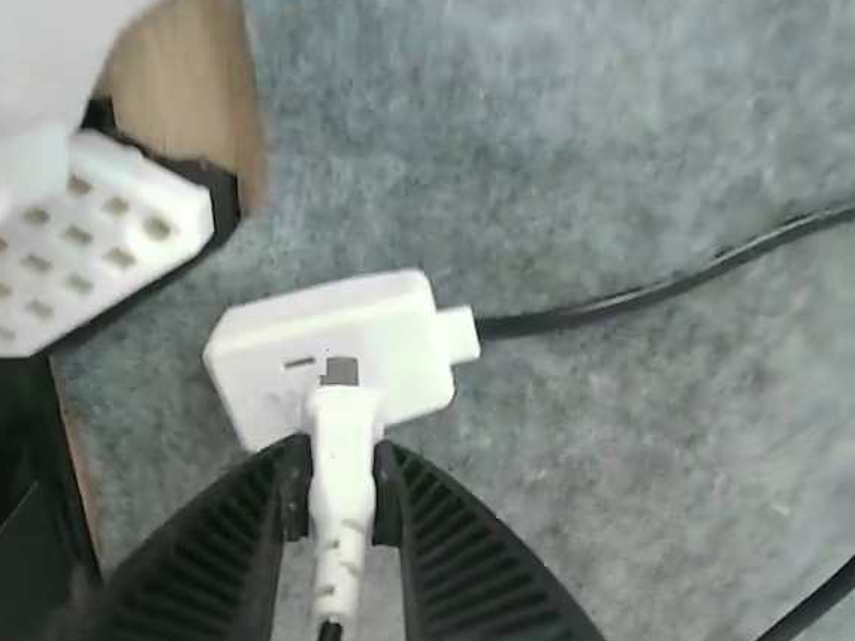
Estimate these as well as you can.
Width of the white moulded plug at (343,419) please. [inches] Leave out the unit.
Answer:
0.5
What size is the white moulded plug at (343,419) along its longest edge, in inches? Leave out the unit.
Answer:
1.7
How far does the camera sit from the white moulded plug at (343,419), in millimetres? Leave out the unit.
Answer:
126
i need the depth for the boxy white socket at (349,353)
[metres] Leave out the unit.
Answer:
0.137
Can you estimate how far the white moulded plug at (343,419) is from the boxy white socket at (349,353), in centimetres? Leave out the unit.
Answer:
1.7
